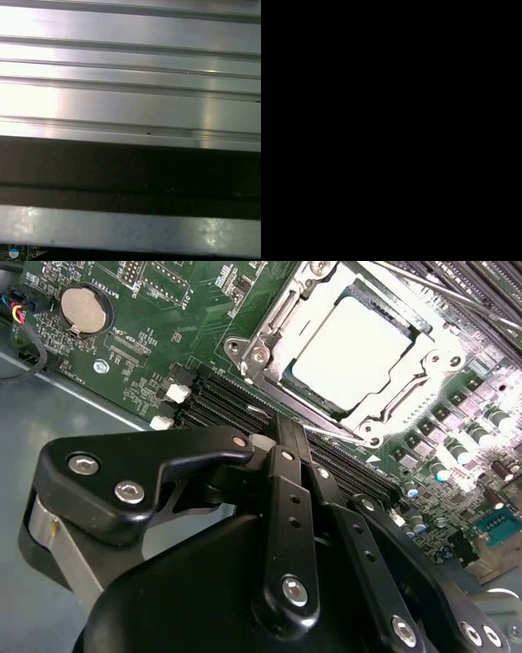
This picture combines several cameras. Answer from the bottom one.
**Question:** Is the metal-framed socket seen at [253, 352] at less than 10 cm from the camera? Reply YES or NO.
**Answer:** NO

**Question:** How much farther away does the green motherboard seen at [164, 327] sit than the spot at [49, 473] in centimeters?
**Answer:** approximately 8.7 cm

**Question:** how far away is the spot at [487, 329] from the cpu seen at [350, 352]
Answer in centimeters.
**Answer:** approximately 6.3 cm

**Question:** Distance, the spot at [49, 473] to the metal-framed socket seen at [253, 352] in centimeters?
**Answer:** approximately 11.0 cm

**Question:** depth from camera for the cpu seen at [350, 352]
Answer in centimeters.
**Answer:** approximately 14.9 cm

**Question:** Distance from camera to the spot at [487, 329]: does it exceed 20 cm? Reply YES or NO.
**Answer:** NO

